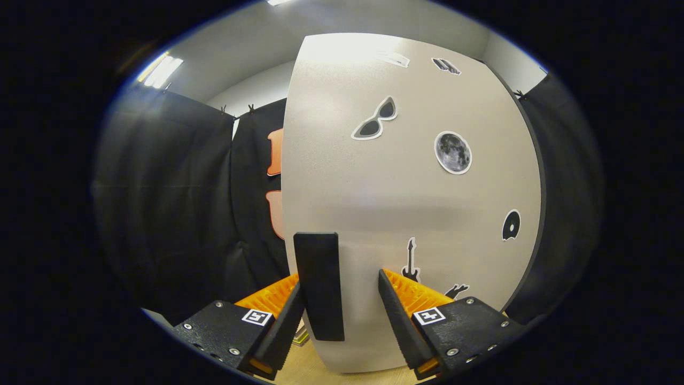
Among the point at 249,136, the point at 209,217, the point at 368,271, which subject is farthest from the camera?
the point at 249,136

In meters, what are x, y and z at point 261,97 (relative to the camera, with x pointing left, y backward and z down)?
(0.635, -0.978, -0.877)

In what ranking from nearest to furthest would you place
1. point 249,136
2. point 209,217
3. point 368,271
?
1. point 368,271
2. point 209,217
3. point 249,136

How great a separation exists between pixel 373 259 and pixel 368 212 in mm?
48

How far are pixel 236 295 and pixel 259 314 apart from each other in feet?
3.535

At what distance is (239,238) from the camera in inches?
34.81

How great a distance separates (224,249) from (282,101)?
1.051 metres

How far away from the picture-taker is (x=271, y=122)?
86.0cm

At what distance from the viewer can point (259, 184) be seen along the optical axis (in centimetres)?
86.6

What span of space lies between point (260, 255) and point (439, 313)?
1.001 meters

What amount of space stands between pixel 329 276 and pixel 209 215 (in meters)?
0.982

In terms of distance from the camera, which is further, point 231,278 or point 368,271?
point 231,278

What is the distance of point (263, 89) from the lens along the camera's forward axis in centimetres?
99.4

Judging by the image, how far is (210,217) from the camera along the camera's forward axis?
0.758 m

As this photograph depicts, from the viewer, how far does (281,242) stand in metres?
0.829

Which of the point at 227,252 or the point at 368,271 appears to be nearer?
the point at 368,271

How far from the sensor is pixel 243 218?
34.78 inches

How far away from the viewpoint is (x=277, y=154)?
2.698ft

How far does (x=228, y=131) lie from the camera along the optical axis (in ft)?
3.041

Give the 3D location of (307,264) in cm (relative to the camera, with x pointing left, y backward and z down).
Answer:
(2.9, -11.7, 5.5)

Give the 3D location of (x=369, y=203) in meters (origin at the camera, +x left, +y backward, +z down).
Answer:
(-0.019, -0.142, 0.004)

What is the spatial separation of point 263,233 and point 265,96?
1.091 metres

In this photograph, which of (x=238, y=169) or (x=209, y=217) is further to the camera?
(x=238, y=169)
